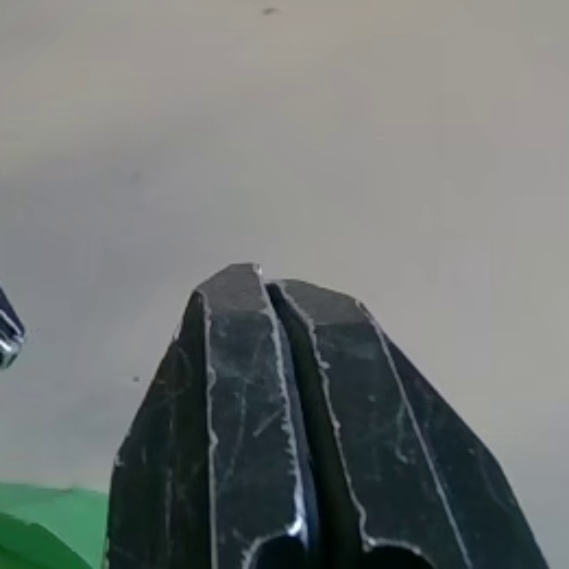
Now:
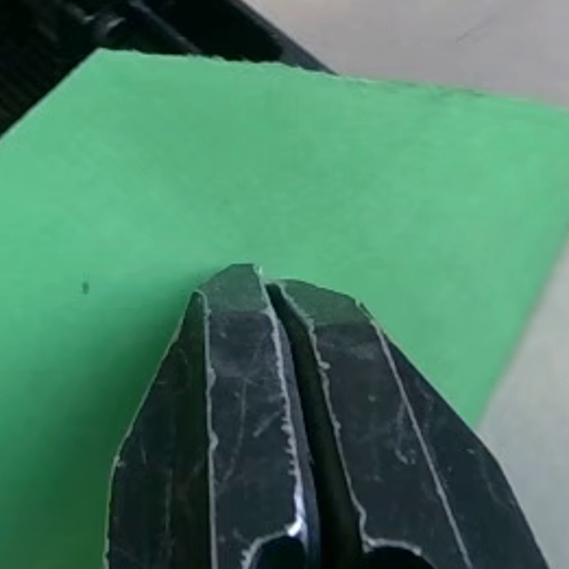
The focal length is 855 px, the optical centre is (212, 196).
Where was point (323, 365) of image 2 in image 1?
on the gripper
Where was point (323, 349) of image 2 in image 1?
on the gripper
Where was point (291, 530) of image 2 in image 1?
on the gripper
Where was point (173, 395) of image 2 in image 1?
on the gripper
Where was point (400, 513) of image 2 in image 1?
on the gripper
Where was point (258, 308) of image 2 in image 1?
on the gripper
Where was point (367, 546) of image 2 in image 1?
on the gripper
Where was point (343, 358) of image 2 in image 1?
on the gripper
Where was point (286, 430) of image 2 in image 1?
on the gripper
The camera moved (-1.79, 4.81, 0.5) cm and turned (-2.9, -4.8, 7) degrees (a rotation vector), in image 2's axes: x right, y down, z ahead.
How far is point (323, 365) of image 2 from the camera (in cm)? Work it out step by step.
In image 1: it moves with the camera, so can't triangulate
Depth by eye: about 7.3 cm
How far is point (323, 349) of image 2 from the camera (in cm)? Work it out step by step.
In image 1: it moves with the camera, so can't triangulate
Depth by eye: about 7.5 cm
